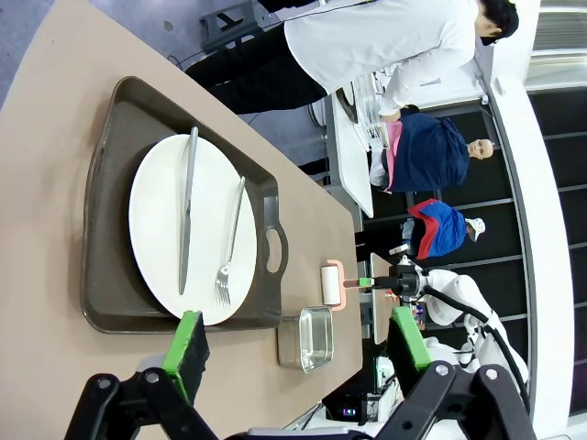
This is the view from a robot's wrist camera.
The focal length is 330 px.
> Could you estimate how far point (546,252) is from the camera?
Options: 211 cm | 369 cm
369 cm
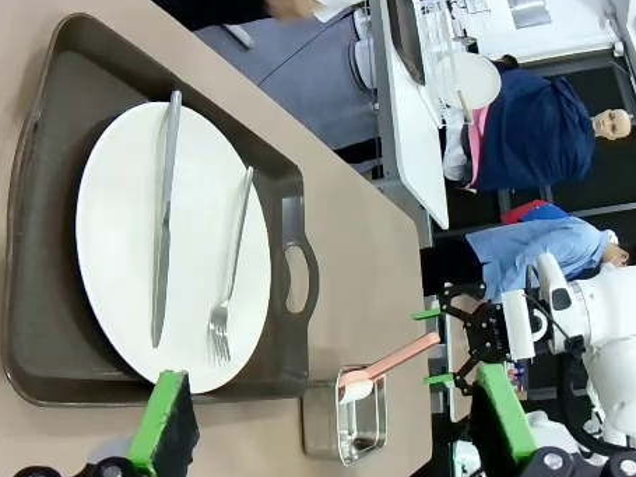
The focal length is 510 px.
> Could you estimate how far point (59,21) is from the camera?
Options: 21 cm | 58 cm | 35 cm
35 cm
